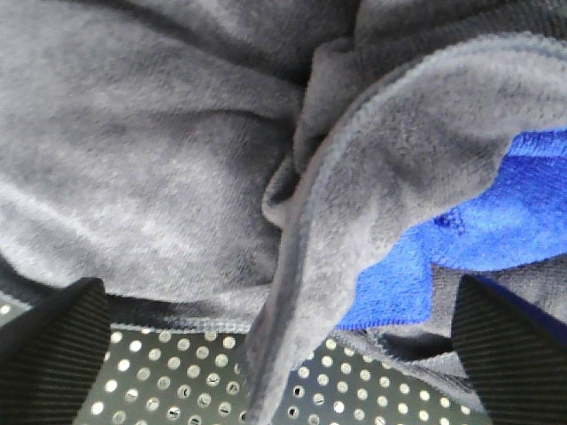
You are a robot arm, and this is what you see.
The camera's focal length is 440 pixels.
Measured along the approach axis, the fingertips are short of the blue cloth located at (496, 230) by 4.0cm.
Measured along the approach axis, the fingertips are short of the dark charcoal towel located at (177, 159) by 4.1cm.
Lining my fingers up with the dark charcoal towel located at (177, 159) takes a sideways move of 3.5cm left.
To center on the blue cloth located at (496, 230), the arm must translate right.
